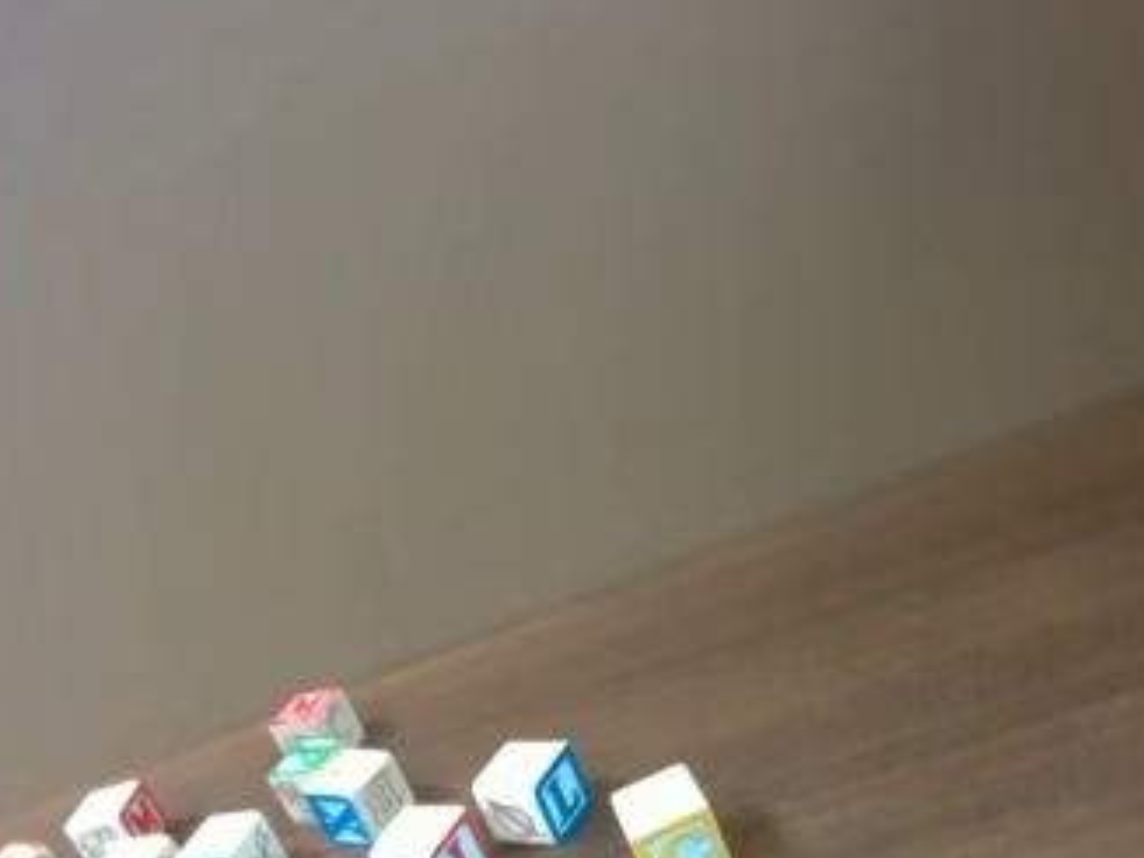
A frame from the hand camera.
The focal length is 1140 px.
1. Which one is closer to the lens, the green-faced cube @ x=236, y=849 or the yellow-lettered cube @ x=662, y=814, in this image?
The yellow-lettered cube.
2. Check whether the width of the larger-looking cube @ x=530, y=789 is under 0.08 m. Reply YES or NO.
YES.
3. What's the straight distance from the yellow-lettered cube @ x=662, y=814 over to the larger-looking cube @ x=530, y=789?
About 0.068 m.
